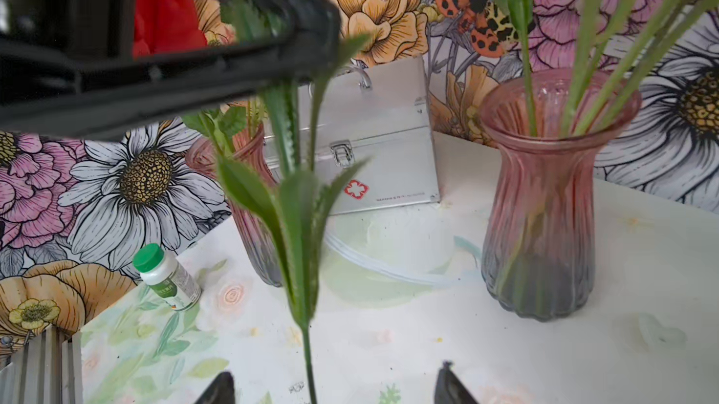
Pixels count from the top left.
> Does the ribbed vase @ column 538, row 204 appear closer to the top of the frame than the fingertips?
yes
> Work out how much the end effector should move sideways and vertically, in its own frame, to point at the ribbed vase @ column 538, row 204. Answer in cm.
right 16.4 centimetres, then down 3.6 centimetres
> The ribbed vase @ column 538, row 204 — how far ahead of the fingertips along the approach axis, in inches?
6.8 inches
